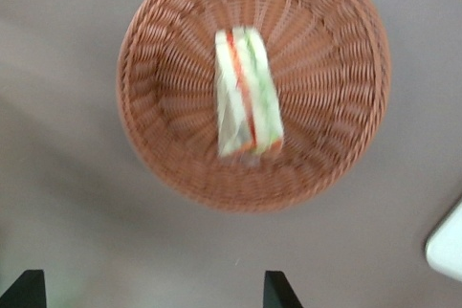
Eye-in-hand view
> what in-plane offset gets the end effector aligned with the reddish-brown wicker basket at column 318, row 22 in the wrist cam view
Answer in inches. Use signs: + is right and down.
+6.3, -6.2
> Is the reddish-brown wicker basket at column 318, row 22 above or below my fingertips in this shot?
above
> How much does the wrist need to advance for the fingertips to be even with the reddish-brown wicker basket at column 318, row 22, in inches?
10.8
